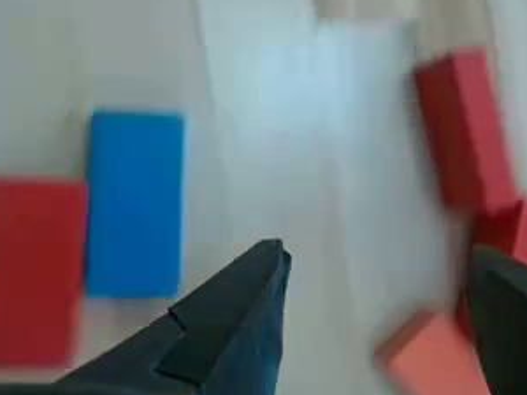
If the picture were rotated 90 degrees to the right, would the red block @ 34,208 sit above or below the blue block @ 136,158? Above
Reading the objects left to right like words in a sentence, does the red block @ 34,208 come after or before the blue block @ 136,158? Before
